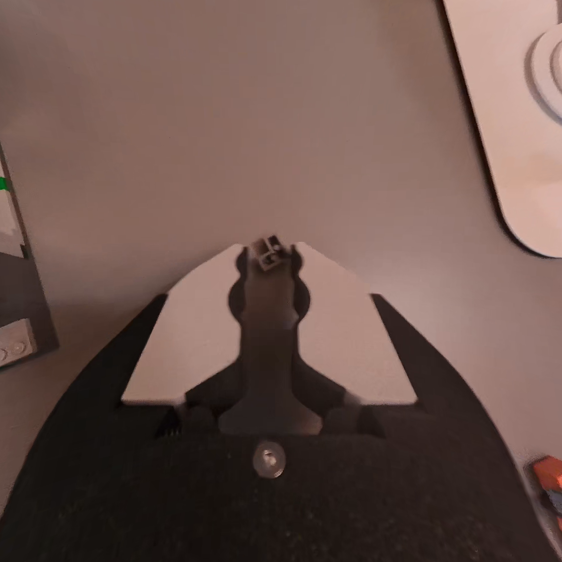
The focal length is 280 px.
From where the picture was taken, the point at (x=160, y=374) is about 6.8 centimeters away.
The depth at the point at (x=79, y=163) is 14.8 centimeters.
The vector from the point at (x=0, y=428) to the point at (x=160, y=374) has a length of 12.8 centimeters.
In the real scene, the point at (x=9, y=336) and the point at (x=235, y=375) are separated by 12.1 centimeters, point to point.
The camera sees the point at (x=344, y=365) at a depth of 7.3 centimeters.
Measured from the camera, the point at (x=9, y=336) is 12.1 centimeters away.
The depth of the point at (x=448, y=296) exceeds that of the point at (x=235, y=375) by 8.8 centimeters.
